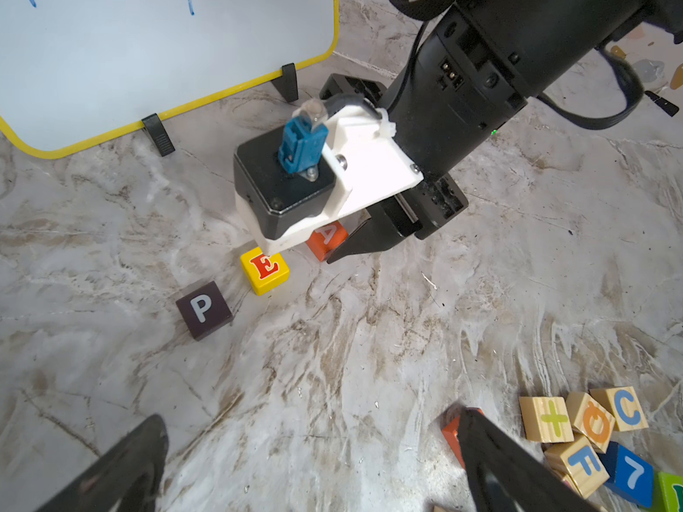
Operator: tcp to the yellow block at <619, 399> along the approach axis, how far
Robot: 10.5 centimetres
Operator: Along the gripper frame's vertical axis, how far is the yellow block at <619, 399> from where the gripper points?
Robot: down: 11.5 centimetres
